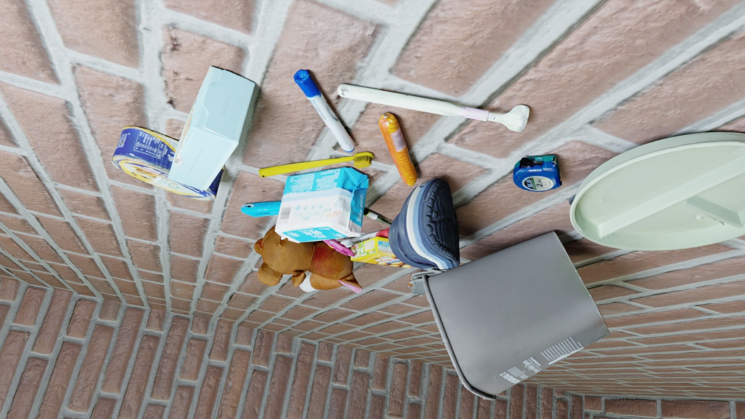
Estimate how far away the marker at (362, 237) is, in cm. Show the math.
Edge pixels: (342, 244), (388, 231)
Physical size across the view ≈ 8.8 cm
Size in the image = √((388 - 342)² + (244 - 231)²) = 48 px
Focal length ≈ 530 px
Depth = focal length × physical size / size in the image = 530 × 8.8 / 48 = 97.2 cm
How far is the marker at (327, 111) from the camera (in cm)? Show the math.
Edge pixels: (298, 70), (350, 152)
Physical size across the view ≈ 10.6 cm
Size in the image = √((350 - 298)² + (152 - 70)²) = 97 px
Depth = focal length × physical size / size in the image = 530 × 10.6 / 97 = 57.9 cm
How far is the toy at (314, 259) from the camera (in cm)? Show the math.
Edge pixels: (253, 249), (353, 262)
Physical size across the view ≈ 19.1 cm
Size in the image = √((353 - 253)² + (262 - 249)²) = 101 px
Depth = focal length × physical size / size in the image = 530 × 19.1 / 101 = 100.2 cm
